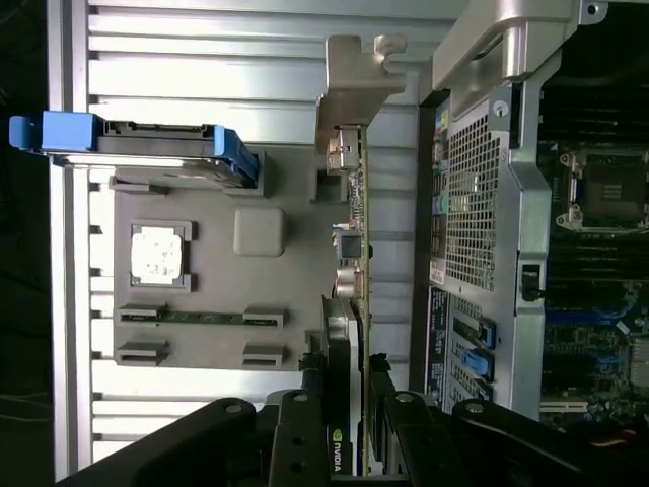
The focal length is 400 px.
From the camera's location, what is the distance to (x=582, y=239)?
0.365 metres

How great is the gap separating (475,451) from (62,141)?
23.1cm

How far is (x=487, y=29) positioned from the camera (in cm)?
22.2

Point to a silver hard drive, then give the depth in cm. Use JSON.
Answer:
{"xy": [141, 141], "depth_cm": 21.6}

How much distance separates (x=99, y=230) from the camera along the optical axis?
383 mm

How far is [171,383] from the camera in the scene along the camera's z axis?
38.8 centimetres

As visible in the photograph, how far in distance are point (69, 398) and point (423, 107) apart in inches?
17.10

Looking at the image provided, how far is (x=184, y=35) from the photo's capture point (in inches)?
14.40

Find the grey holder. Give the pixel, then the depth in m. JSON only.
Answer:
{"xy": [284, 305], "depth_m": 0.378}

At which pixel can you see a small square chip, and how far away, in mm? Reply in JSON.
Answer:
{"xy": [160, 255], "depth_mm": 354}

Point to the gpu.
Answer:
(358, 202)

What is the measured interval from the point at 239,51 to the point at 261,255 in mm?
233

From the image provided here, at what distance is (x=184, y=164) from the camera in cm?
22.3

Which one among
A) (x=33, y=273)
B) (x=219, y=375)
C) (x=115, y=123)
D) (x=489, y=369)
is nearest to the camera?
(x=115, y=123)

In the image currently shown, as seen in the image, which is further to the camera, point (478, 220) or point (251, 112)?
point (251, 112)

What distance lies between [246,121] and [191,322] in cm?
19.0

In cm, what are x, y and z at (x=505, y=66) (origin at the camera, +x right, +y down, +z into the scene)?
(10.0, -10.0, 21.8)

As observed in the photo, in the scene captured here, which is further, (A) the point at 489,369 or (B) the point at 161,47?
(B) the point at 161,47

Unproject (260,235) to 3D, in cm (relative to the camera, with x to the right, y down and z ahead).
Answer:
(-3.7, -0.7, 23.1)

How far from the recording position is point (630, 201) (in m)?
0.363

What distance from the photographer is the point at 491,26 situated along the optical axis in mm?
217

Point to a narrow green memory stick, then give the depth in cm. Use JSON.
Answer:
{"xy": [198, 318], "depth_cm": 36.0}
